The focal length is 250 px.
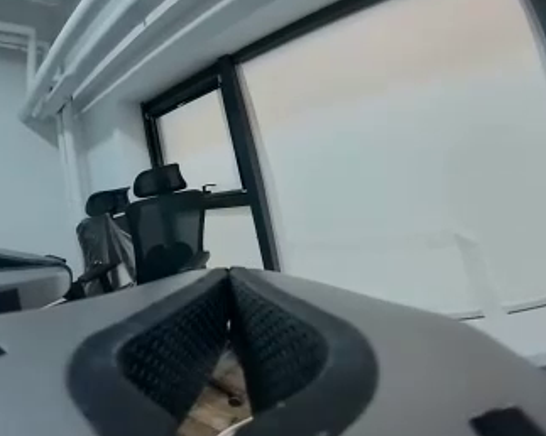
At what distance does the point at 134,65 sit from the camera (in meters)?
1.39

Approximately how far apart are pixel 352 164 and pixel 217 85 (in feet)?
3.21

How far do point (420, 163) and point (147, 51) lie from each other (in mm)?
1755

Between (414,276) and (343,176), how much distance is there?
64.9cm

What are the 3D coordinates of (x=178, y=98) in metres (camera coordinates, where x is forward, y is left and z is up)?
(1.626, 0.689, 0.855)

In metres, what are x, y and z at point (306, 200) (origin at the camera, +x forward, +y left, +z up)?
(1.479, -0.194, 0.098)

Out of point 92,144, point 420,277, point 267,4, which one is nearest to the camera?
point 267,4

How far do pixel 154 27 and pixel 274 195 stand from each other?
128.0 centimetres

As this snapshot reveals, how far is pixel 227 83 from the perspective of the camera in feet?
4.53

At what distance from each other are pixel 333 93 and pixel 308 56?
256mm

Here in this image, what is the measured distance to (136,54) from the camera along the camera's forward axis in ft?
4.42

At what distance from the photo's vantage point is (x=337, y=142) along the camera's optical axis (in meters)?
1.29

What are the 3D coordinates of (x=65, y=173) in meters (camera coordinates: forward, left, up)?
(1.908, 1.948, 0.314)

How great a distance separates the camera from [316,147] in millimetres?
1354

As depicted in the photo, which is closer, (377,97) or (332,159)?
(377,97)

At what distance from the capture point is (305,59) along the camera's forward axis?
1213 mm

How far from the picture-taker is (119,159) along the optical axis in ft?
5.65

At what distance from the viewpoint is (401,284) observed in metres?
1.38

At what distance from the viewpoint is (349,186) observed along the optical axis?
1345 millimetres

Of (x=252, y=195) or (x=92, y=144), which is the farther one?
(x=92, y=144)

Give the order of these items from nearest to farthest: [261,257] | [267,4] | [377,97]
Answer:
1. [267,4]
2. [377,97]
3. [261,257]

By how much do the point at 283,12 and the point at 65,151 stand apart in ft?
7.30

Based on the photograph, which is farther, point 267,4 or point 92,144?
point 92,144
